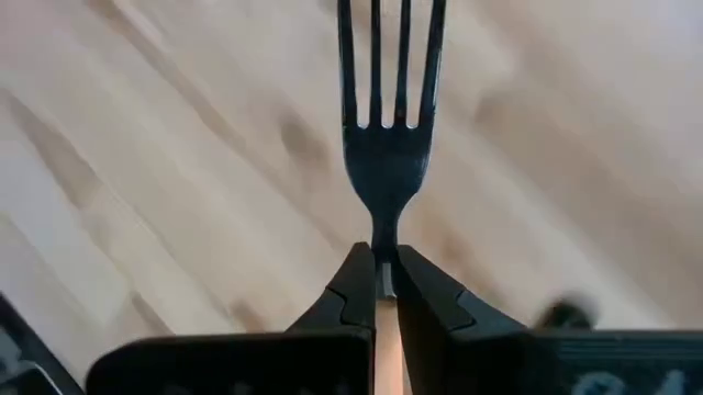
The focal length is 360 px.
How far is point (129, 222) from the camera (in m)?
0.236
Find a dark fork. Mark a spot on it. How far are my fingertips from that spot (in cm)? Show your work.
Where the fingertips would meet: pixel (392, 257), depth ≈ 10.9 cm
Dark fork: pixel (387, 151), depth ≈ 10.0 cm
Ahead = object depth - fingertip depth = 10.0 - 10.9 = -0.9 cm
Right of the fingertips ≈ -0.2 cm
Down from the fingertips ≈ -3.1 cm
Straight-line distance = √(ahead² + right² + down²) = √((-0.9)² + (-0.2)² + (-3.1)²) = 3.2 cm
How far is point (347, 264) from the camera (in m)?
0.089
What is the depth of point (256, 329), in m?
0.221
